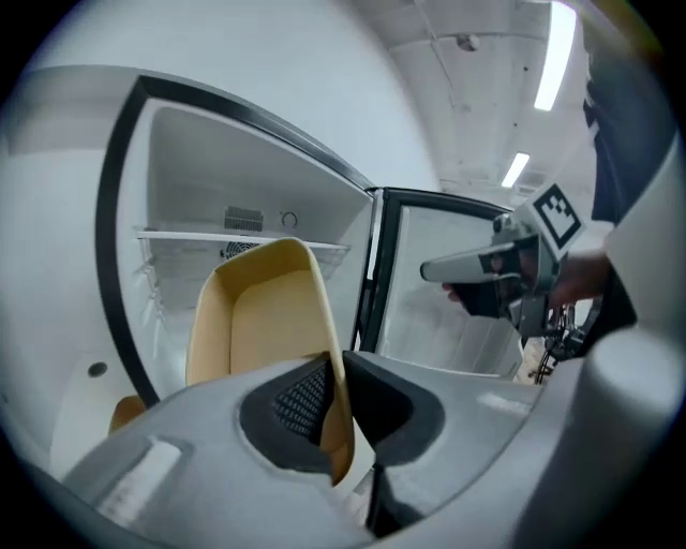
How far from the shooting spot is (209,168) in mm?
182

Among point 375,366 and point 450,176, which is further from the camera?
point 450,176

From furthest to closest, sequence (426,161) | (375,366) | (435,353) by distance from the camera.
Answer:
(426,161) > (435,353) > (375,366)

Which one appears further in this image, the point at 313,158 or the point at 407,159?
the point at 407,159

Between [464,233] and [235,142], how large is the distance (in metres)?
0.399

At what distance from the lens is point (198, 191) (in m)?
0.234

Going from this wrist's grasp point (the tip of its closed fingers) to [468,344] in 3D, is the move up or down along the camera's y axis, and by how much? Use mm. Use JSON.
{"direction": "down", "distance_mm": 111}

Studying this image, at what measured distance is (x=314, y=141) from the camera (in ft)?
0.596

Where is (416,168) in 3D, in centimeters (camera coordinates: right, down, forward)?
(81.2, -110.7, 149.0)

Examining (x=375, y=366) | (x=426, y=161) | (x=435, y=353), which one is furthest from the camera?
(x=426, y=161)

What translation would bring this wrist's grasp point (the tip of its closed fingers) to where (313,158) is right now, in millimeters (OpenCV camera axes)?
(-46, -210, 86)

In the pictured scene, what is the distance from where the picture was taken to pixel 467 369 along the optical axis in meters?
0.286

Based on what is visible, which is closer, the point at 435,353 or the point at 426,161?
the point at 435,353

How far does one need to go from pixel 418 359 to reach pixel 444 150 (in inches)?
140.62

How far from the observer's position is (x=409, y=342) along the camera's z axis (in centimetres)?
33.0

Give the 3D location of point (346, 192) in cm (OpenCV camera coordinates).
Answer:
(1.1, -15.6, 30.2)

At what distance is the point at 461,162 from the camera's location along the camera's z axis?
8.045ft

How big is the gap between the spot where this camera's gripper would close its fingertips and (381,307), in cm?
24.3

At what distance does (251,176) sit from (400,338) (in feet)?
1.432

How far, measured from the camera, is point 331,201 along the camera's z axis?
36.3 centimetres

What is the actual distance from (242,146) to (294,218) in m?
0.285

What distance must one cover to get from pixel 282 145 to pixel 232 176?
13.8 cm

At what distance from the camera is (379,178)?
89.5 centimetres

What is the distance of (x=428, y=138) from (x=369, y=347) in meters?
3.044

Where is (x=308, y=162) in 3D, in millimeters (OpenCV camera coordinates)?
(-45, -148, 194)

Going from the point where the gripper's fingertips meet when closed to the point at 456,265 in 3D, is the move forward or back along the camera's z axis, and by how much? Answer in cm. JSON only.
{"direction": "forward", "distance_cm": 3.8}

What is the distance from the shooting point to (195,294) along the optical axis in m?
0.266
